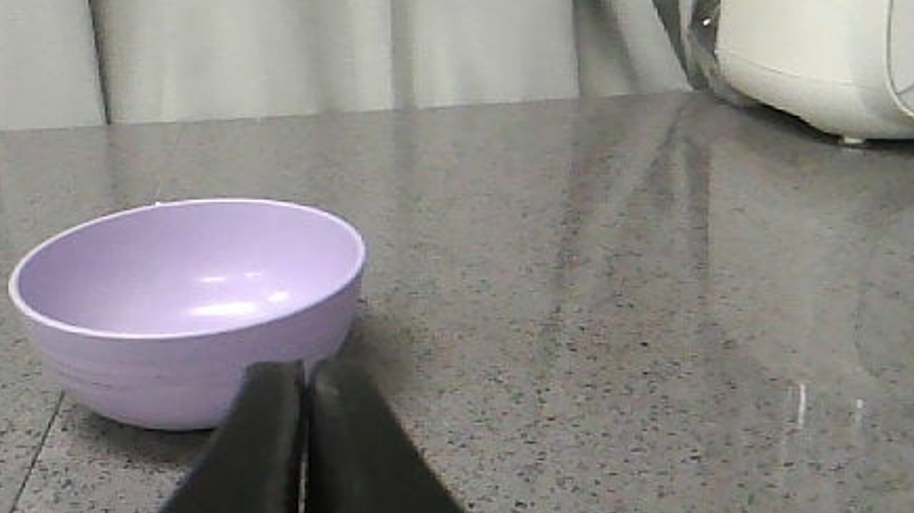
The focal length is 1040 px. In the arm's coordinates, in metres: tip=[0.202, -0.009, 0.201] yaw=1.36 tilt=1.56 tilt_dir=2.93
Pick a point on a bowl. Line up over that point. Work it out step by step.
Bowl: at (154, 303)
Where the gripper would land: below the image
Offset right in the image ≈ -0.064 m
Offset up in the image ≈ 0.293 m
Image right, in the arm's axes = (cos(yaw), sin(yaw)) = (cos(1.36), sin(1.36)) = (0.209, 0.978)
Image up, in the arm's axes = (-sin(yaw), cos(yaw)) = (-0.978, 0.209)
Move = offset right · image right + offset up · image up = -0.064 · (0.209, 0.978) + 0.293 · (-0.978, 0.209) = (-0.300, -0.001) m
Target = tip + move = (0.202, -0.009) + (-0.300, -0.001) = (-0.098, -0.010) m
Distance to move = √((-0.300)² + (-0.001)²) = 0.300 m
Lined up before the move (within 0.02 m)? 0.300 ≥ 0.02, so no
